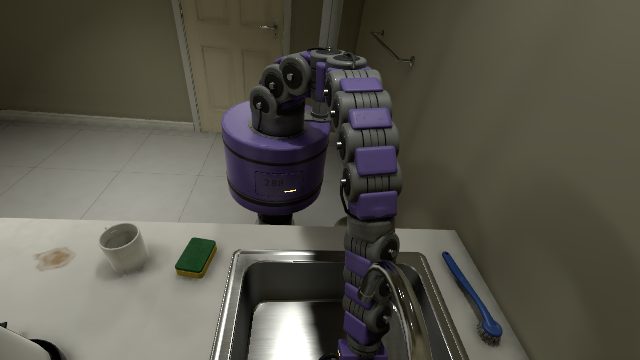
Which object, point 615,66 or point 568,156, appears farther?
point 568,156

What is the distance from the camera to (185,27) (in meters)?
2.243

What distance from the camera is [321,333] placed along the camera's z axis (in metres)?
0.771

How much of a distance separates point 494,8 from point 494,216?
571mm

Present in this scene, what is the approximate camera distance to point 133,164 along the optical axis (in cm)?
230.9

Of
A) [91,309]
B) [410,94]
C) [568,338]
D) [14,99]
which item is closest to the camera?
[568,338]

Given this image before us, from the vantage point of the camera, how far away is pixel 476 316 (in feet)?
2.229

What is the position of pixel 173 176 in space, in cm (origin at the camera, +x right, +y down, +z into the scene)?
(-117.5, -2.8, 224.7)

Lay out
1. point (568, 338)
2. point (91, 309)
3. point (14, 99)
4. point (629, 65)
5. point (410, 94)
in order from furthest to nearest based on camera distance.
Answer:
point (14, 99) > point (410, 94) > point (91, 309) > point (568, 338) > point (629, 65)

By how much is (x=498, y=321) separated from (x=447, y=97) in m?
0.702

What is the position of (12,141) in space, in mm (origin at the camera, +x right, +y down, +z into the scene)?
(-2596, -325, 2365)

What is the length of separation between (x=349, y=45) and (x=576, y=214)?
224.7cm

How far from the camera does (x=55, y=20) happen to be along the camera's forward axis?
7.071 ft

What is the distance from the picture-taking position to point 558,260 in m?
0.561

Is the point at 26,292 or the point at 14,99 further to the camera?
the point at 14,99

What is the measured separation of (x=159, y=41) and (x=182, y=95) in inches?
18.08

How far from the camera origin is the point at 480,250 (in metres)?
0.783

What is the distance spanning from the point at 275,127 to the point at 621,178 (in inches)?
28.19

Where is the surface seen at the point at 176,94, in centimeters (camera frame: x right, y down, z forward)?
(-131.6, -78.4, 257.0)

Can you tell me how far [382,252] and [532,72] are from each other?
1.804 feet

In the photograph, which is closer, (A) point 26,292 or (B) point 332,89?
(B) point 332,89

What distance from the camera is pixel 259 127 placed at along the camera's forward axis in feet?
2.585

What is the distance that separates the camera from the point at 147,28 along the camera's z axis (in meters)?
2.228
